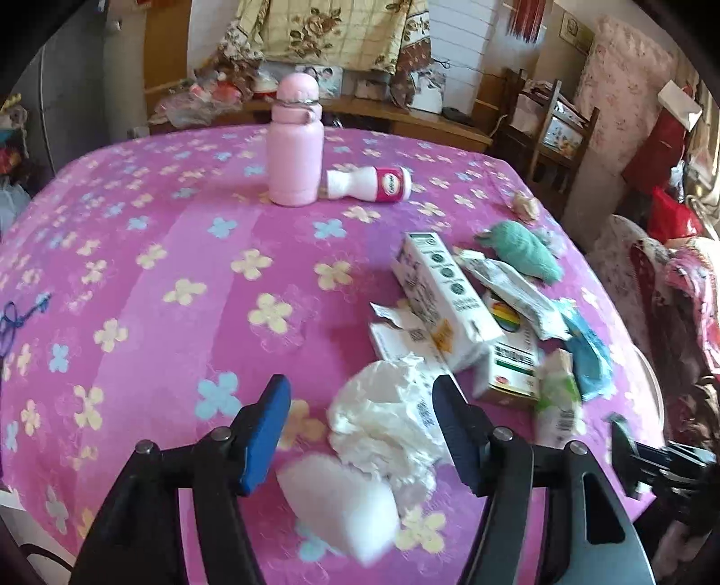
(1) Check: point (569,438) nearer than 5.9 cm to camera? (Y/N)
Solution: N.
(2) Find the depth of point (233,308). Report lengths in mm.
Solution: 220 mm.
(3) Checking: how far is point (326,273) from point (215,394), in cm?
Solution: 14.8 cm.
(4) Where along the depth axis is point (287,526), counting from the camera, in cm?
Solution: 12.5 cm.
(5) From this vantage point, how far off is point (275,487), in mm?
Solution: 141 mm.
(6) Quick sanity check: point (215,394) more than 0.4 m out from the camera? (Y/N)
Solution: N.
